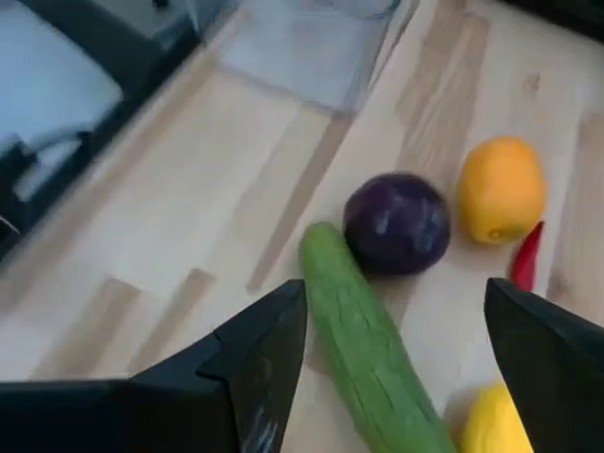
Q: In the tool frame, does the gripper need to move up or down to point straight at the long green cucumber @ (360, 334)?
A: Down.
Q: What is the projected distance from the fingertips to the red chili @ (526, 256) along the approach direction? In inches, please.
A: Approx. 6.5 inches.
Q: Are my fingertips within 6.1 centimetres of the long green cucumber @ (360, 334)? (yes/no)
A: No.
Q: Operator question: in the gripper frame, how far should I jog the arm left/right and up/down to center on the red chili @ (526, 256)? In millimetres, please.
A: Right 105 millimetres, down 62 millimetres.
